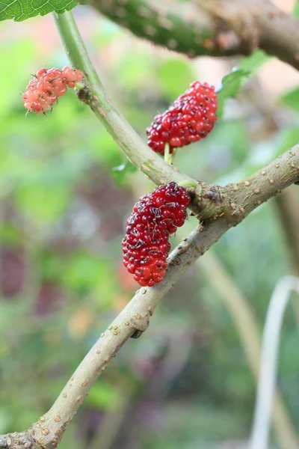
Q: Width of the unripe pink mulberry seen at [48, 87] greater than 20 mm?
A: Nope
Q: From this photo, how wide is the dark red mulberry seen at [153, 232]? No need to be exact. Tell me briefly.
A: Probably around 11 mm.
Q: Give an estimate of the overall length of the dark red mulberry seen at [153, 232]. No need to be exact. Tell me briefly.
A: Around 27 mm long.
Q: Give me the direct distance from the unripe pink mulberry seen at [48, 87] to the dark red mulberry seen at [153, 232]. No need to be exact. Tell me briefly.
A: Best guess: 48 mm.
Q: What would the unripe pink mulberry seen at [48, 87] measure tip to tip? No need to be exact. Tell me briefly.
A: It's about 17 mm long.
